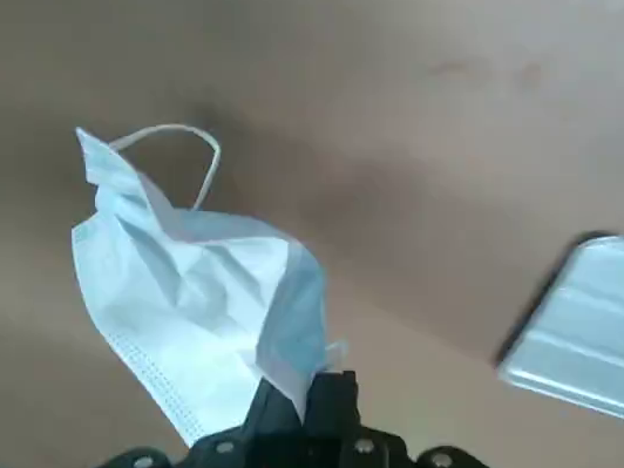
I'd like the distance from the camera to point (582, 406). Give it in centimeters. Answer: 36.2
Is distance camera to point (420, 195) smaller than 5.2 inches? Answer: Nope
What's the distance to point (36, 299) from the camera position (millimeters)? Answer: 432
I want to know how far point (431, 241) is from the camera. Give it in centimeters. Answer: 31.8
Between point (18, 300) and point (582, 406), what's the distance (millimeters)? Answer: 517
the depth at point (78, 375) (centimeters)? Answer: 47.6
